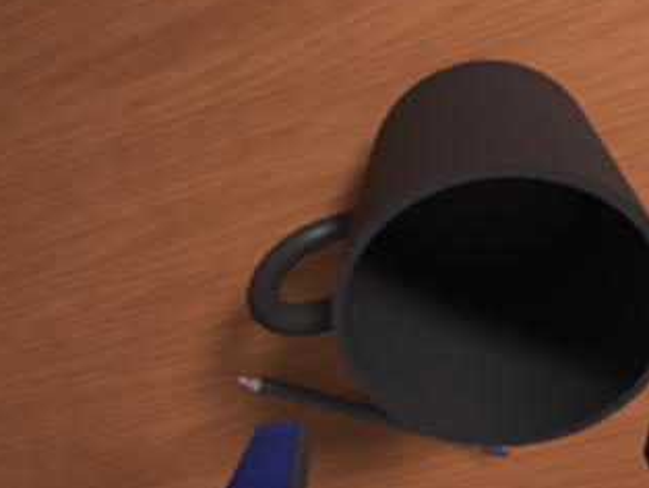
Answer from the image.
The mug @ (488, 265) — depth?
25.0 cm
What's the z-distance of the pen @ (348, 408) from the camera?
29.6 cm
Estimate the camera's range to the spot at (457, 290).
23.8 cm
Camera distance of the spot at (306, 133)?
24.1 cm
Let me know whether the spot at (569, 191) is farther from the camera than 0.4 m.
Nope
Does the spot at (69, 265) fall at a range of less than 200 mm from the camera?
Nope
